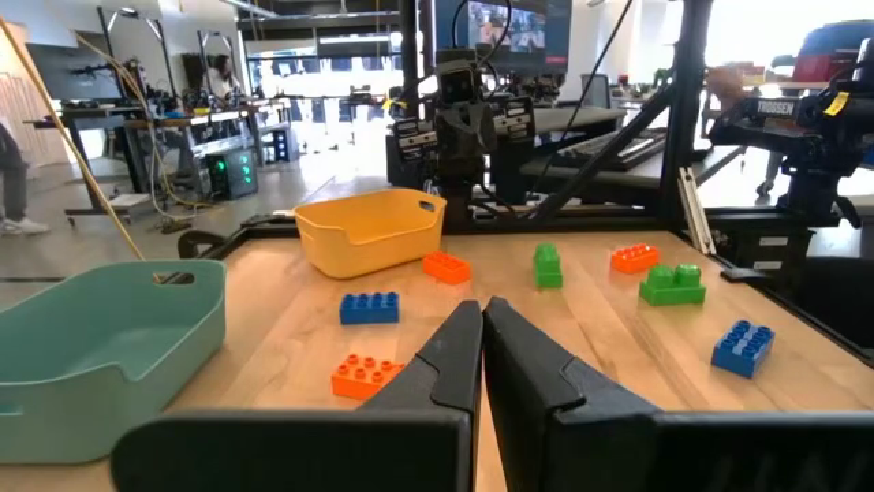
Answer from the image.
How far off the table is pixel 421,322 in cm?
0.0cm

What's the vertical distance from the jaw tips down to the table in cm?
19.0cm

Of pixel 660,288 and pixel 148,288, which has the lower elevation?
pixel 660,288

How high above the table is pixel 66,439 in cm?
3.4cm

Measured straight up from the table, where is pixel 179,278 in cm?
6.1cm

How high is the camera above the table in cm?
24.9cm

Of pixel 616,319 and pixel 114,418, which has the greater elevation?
pixel 114,418

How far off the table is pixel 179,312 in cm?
2.6cm

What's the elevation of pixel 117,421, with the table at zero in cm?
3.4cm

